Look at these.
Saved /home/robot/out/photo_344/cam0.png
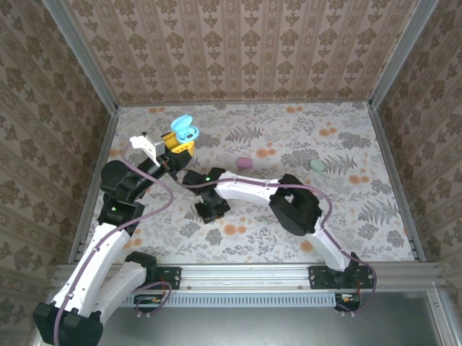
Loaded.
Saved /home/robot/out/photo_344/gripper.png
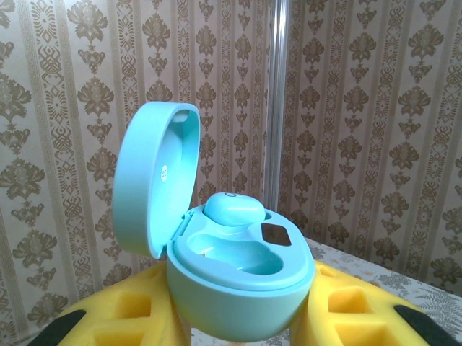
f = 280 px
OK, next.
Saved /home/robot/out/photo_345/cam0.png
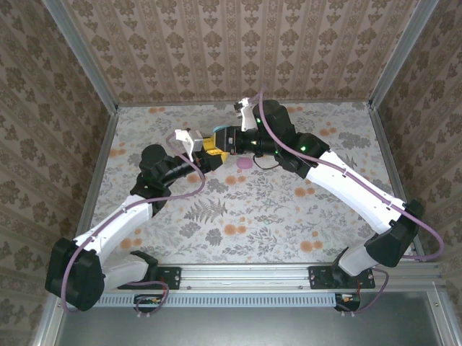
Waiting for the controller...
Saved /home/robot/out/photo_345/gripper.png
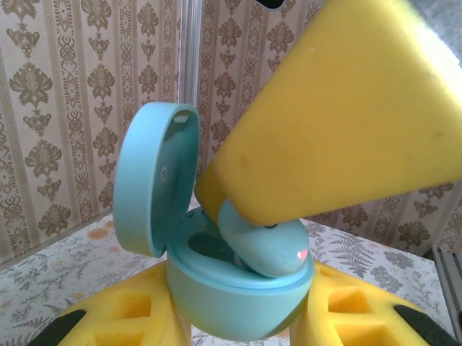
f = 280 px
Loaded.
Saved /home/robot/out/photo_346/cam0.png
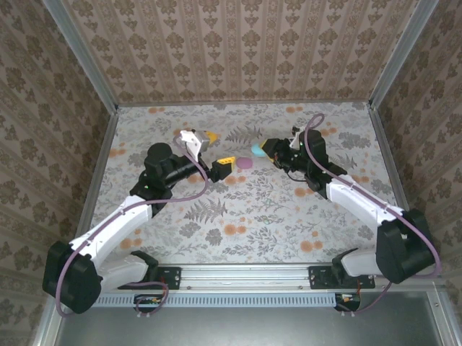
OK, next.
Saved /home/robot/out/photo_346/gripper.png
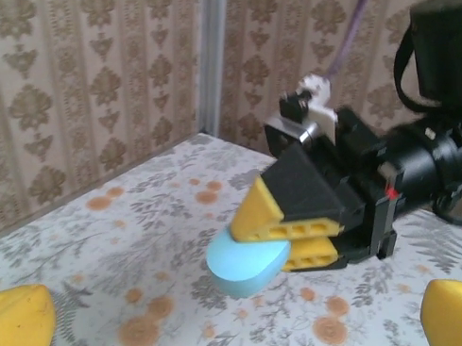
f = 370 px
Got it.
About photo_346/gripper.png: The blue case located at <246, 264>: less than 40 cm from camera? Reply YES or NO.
YES
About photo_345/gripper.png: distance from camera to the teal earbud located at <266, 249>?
5 cm from the camera.
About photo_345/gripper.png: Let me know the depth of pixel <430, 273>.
It's 58 cm away.
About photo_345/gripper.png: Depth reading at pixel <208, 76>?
Around 81 cm.
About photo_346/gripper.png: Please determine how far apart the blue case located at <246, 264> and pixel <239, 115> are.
70 cm or so.
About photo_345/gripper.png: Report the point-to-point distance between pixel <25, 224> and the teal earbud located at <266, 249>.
Somewhere around 63 cm.
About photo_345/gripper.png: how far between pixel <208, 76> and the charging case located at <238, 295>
roughly 82 cm
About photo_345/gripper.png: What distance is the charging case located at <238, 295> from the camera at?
Estimated at 6 cm.
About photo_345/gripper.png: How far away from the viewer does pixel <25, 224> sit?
The camera is 53 cm from pixel <25, 224>.
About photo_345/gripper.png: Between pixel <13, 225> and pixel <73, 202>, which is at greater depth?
Pixel <73, 202> sits farther back.
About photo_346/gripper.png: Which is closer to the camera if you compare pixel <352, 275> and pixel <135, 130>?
It looks like pixel <352, 275> is nearer.
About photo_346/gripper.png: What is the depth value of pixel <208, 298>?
Somewhere near 46 cm.
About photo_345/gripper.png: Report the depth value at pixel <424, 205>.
Depth: 66 cm.
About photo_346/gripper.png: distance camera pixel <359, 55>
I'd say 68 cm.
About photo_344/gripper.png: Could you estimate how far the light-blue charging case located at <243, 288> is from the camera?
Close to 6 cm.
